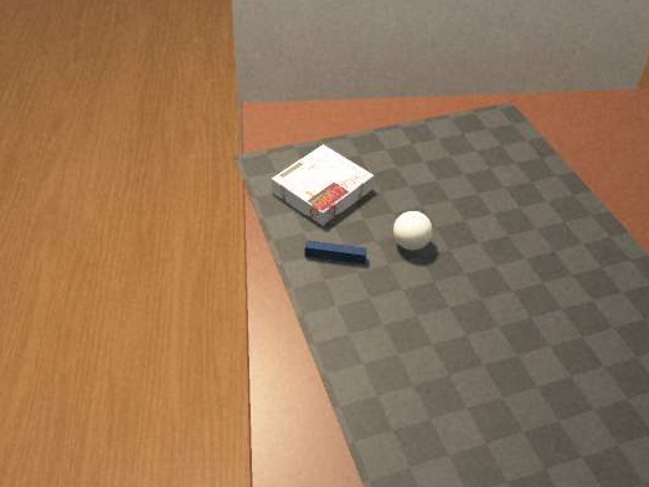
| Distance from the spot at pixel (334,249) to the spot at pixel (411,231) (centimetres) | 7.9 |
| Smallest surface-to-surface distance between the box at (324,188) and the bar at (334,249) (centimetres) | 3.4 |
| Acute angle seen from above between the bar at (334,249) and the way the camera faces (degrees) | 83 |
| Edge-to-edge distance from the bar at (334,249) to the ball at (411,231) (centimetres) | 3.2 |
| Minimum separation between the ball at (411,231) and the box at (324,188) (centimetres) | 6.3 |
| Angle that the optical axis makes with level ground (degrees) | 46 |
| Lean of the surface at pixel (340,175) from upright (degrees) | 90 |
